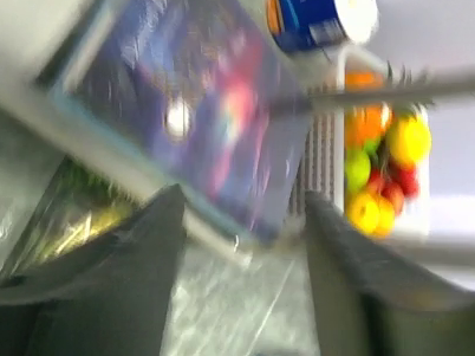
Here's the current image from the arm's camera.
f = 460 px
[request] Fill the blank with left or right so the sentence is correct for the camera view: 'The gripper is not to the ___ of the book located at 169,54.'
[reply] Left
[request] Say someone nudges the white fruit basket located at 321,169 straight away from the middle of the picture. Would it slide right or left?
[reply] Right
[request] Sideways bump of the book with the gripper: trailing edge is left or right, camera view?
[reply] Right
